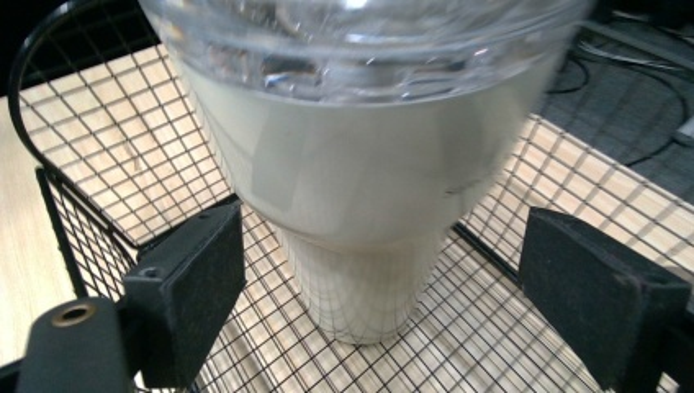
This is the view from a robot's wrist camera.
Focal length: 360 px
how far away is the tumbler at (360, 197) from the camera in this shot ~7.9 cm
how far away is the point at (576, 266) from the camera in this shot ~7.6 cm
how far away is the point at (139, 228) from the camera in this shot ~27.6 cm
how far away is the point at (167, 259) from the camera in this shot ~6.8 cm
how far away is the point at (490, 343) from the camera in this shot ~21.7 cm
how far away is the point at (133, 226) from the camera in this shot ~27.3 cm
